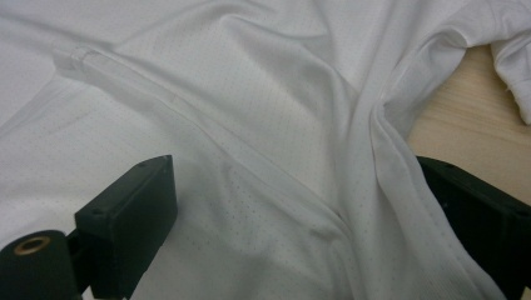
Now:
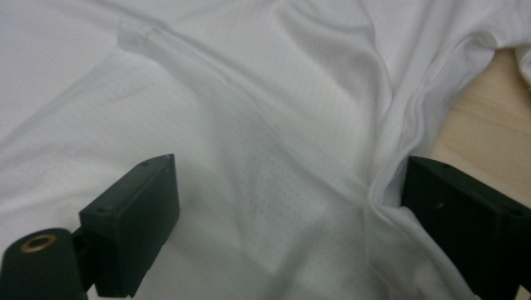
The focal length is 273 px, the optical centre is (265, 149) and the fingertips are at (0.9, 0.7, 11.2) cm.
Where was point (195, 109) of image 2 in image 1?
[140, 133]
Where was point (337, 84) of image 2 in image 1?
[291, 95]
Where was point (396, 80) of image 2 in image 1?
[358, 88]
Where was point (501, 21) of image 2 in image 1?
[470, 17]
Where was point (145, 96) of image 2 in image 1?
[87, 124]
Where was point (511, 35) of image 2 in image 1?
[482, 32]
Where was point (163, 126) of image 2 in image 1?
[108, 153]
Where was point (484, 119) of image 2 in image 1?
[457, 126]
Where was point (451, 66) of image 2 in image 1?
[414, 72]
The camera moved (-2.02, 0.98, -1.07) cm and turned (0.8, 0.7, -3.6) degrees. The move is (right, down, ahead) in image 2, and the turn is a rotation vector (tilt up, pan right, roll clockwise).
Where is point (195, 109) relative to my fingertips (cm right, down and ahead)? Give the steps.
Match in image 1: (140, 133)
Lens distortion: small
Corrected for the turn = (140, 133) rotated by (-0.8, -0.7, 3.6) degrees = (137, 129)
Disparity in x = 137 - 195 = -58 px
Pixels from centre = 137 - 265 = -128 px
Depth = (focal length * move right - pixels from centre * move ahead) / disparity = (273 * (-2.02) - (-128) * (-1.07)) / (-58) = (-551.46 - 136.96) / (-58) = -688.42 / (-58) = 11.9 cm
Right of the camera = (x - centre x) * depth / focal length = (195 - 265) * 11.9 / 273 = -3.1 cm
Down from the camera = (y - centre y) * depth / focal length = (109 - 149) * 11.9 / 273 = -1.7 cm
From the fingertips = (right, down, depth) - fingertips = (-3.1, -1.7, 11.9) - (0.9, 0.7, 11.2) = (-4.0, -2.4, 0.7) cm
Would the fingertips close on that exact spot? no
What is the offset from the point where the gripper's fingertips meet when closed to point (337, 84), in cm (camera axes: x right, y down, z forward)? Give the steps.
Match in image 1: (291, 95)
Lens distortion: small
Corrected for the turn = (291, 95) rotated by (-0.8, -0.7, 3.6) degrees = (291, 101)
Disparity in x = 291 - 337 = -46 px
Pixels from centre = 291 - 265 = 26 px
Depth = (focal length * move right - pixels from centre * move ahead) / disparity = (273 * (-2.02) - 26 * (-1.07)) / (-46) = (-551.46 - (-27.82)) / (-46) = -523.64 / (-46) = 11.4 cm
Right of the camera = (x - centre x) * depth / focal length = (337 - 265) * 11.4 / 273 = 3.0 cm
Down from the camera = (y - centre y) * depth / focal length = (84 - 149) * 11.4 / 273 = -2.7 cm
From the fingertips = (right, down, depth) - fingertips = (3.0, -2.7, 11.4) - (0.9, 0.7, 11.2) = (2.1, -3.4, 0.2) cm
Would the fingertips close on that exact spot? no
